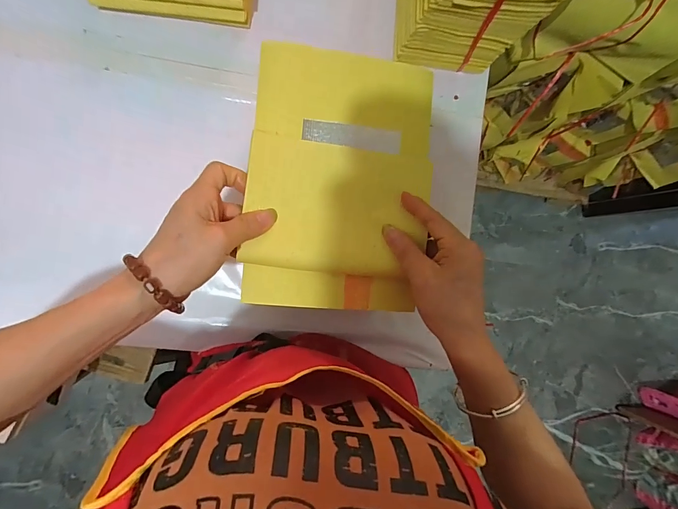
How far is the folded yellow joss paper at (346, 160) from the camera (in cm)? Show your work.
Endpoints: (334, 51), (336, 310)
Actual size ≈ 22.6 cm
Apparent size = √((336 - 334)² + (310 - 51)²) = 259 px
Focal length ≈ 360 px
Distance = focal length × actual size / apparent size = 360 × 22.6 / 259 = 31.4 cm
